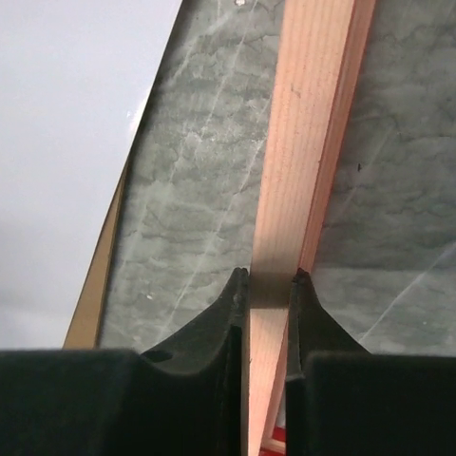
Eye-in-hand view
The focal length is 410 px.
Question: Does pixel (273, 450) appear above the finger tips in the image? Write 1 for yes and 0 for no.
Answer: 0.

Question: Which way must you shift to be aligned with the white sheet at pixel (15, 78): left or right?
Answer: Left.

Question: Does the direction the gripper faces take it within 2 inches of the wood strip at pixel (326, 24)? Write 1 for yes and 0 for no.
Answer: 0

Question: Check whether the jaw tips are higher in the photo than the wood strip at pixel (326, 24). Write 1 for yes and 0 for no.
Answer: 0.

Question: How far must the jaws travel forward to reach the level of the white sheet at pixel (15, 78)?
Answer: 4.3 centimetres.

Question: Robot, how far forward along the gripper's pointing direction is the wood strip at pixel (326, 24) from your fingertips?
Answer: 1.7 centimetres.

